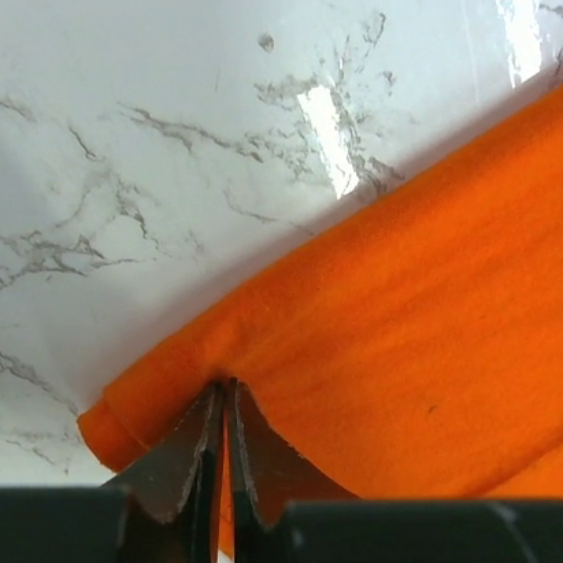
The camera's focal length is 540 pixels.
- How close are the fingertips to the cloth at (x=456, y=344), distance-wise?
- 69 millimeters.
